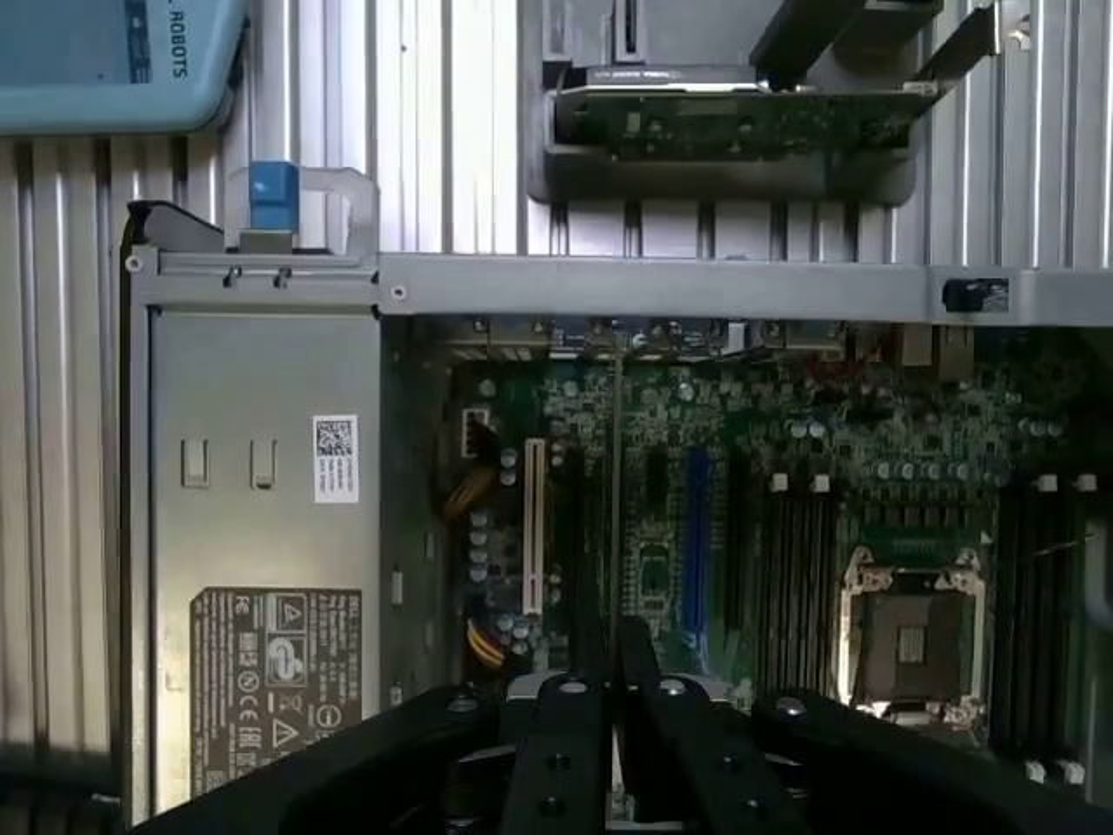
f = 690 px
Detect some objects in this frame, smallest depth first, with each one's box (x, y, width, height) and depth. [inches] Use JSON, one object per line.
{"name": "light blue plastic case", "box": [0, 0, 247, 136], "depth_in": 12.7}
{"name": "green motherboard", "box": [450, 332, 660, 395], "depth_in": 13.8}

